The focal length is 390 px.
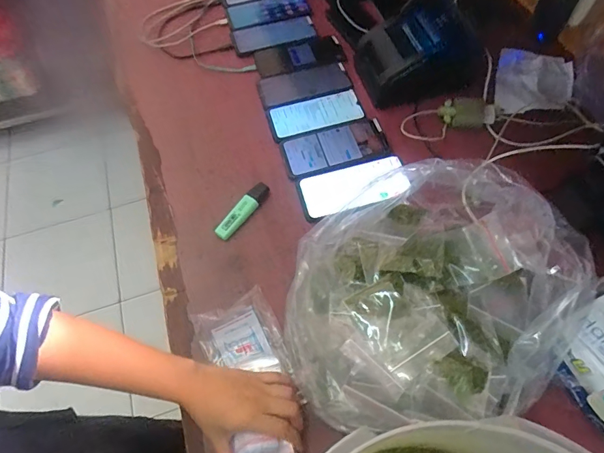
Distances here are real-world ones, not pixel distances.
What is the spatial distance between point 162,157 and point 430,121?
0.45 metres

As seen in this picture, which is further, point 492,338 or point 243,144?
point 243,144

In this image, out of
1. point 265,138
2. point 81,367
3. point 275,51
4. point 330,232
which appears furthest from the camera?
point 275,51

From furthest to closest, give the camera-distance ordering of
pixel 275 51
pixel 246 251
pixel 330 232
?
pixel 275 51 > pixel 246 251 > pixel 330 232

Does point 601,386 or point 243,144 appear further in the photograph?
point 243,144

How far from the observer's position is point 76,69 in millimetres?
1538

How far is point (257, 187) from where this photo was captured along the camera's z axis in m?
0.61

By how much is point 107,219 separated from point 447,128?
4.418 ft

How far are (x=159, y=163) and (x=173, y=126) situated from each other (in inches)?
3.57

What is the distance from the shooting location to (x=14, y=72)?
150.0 cm

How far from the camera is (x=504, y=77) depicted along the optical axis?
666 mm

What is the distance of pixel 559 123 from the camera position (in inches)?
24.42

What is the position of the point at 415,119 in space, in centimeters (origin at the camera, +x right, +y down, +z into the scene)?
(18.8, -17.7, 65.4)

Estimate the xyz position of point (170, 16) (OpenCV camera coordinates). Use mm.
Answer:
(-271, -433, 813)

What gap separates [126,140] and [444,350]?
1.56 metres

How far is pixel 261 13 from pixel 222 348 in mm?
653

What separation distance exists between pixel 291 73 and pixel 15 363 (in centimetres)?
60.1

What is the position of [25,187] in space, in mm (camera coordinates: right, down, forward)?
(-1097, -154, 1559)

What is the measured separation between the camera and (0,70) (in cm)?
148.2

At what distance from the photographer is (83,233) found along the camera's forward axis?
154.6 cm

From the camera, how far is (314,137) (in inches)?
25.52

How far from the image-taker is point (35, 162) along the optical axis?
1594 mm

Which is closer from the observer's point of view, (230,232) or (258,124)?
(230,232)
